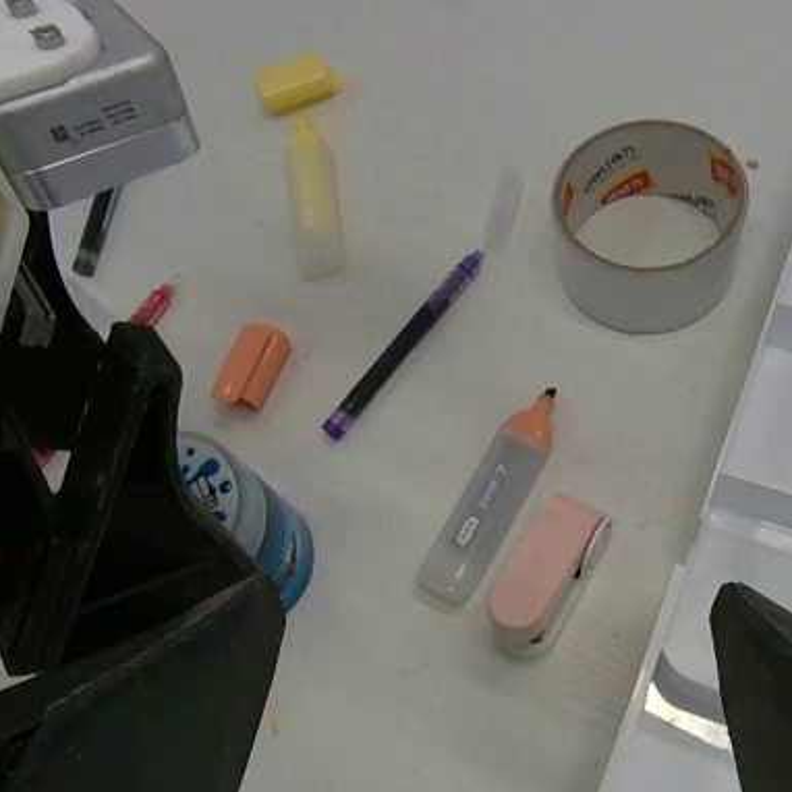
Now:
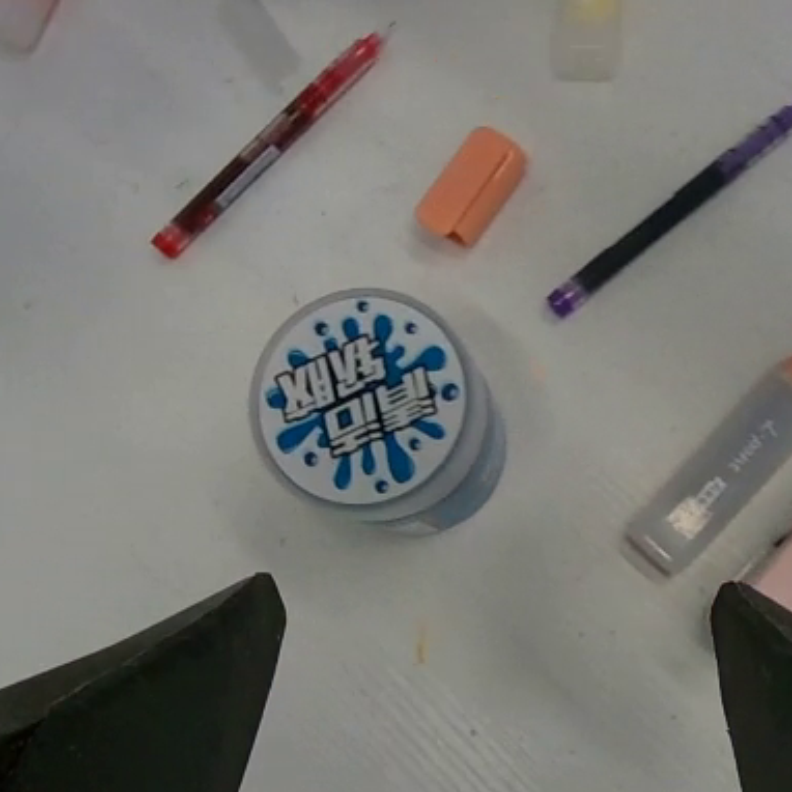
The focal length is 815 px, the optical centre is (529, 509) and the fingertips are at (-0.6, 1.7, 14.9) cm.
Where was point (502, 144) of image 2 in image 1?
[267, 330]
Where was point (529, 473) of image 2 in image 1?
[335, 562]
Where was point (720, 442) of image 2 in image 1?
[471, 493]
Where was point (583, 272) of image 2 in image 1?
[346, 401]
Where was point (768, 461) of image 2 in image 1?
[512, 497]
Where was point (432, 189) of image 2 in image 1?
[220, 374]
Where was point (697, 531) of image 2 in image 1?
[467, 563]
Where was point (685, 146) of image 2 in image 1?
[406, 301]
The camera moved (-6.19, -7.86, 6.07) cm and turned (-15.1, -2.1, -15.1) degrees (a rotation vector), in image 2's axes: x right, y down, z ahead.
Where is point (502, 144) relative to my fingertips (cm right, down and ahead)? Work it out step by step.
In image 1: (267, 330)
Lens distortion: small
With the camera's turn undone = (267, 330) rotated by (15.1, 2.1, 15.1) degrees = (363, 23)
Disparity in x = 363 - 502 = -139 px
Pixels from centre = 363 - 529 = -166 px
Depth = (focal length × move right - pixels from centre × move ahead) / disparity = (815 × (-6.19) - (-166) × 6.07) / (-139) = (-5044.85 - (-1007.62)) / (-139) = -4037.23 / (-139) = 29.0 cm
Right of the camera = (x - centre x) × depth / focal length = (502 - 529) × 29.0 / 815 = -1.0 cm
Down from the camera = (y - centre y) × depth / focal length = (144 - 509) × 29.0 / 815 = -13.0 cm
Offset = (right, down, depth) - fingertips = (-1.0, -13.0, 29.0) - (-0.6, 1.7, 14.9) = (-0.4, -14.7, 14.1) cm
Between the fingers? no
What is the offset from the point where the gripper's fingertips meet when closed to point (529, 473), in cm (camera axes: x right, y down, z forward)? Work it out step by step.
In image 1: (335, 562)
Lens distortion: small
With the camera's turn undone = (335, 562) rotated by (15.1, 2.1, 15.1) degrees = (383, 298)
Disparity in y = 298 - 473 = -175 px
Pixels from centre = 298 - 509 = -211 px
Depth = (focal length × move down - pixels from centre × move ahead) / disparity = (815 × (-7.86) - (-211) × 6.07) / (-175) = (-6405.9 - (-1280.77)) / (-175) = -5125.13 / (-175) = 29.3 cm
Right of the camera = (x - centre x) × depth / focal length = (529 - 529) × 29.3 / 815 = 0.0 cm
Down from the camera = (y - centre y) × depth / focal length = (473 - 509) × 29.3 / 815 = -1.3 cm
Offset = (right, down, depth) - fingertips = (0.0, -1.3, 29.3) - (-0.6, 1.7, 14.9) = (0.6, -3.0, 14.4) cm
Between the fingers? no
